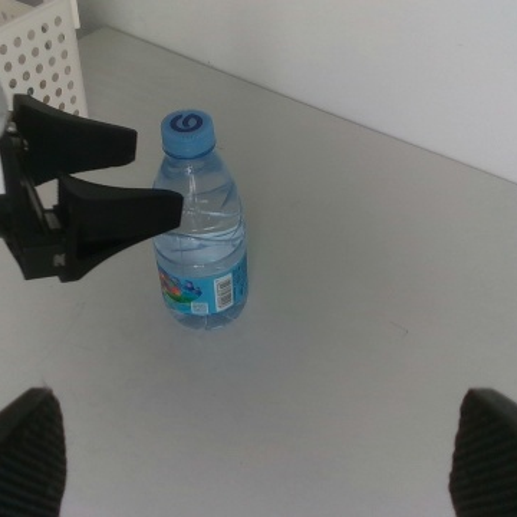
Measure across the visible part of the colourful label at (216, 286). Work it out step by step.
True span ≈ 6.0 cm
Endpoints: (162, 293), (246, 283)
Apparent span = √((246 − 162)² + (293 − 283)²) = 85 px
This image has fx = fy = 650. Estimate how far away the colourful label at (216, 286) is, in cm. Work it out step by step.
Depth = focal length × true span ÷ apparent span = 650 × 6.0 ÷ 85 = 45.9 cm
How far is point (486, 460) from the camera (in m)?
0.105
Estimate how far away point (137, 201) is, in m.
0.332
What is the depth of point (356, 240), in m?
0.544
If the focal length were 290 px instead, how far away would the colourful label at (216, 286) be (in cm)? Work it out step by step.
Depth = focal length × true span ÷ apparent span = 290 × 6.0 ÷ 85 = 20.5 cm
